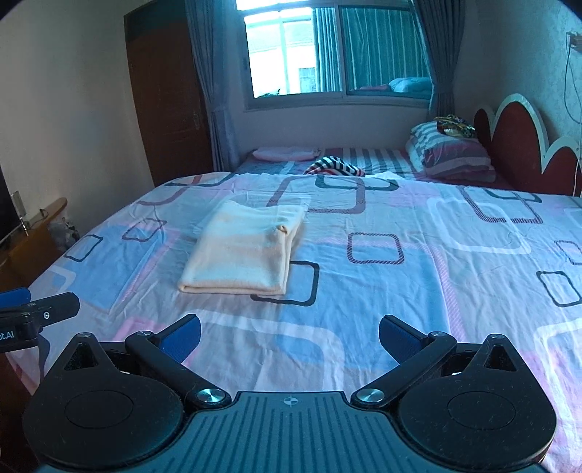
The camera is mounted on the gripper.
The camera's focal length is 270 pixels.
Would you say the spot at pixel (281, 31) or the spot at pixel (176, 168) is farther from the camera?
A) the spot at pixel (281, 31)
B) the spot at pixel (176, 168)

B)

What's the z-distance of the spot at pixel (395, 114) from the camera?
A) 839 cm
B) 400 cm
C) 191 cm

C)

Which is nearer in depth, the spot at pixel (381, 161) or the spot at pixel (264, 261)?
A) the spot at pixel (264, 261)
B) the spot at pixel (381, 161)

A)

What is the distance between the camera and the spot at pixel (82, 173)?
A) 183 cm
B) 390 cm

A)

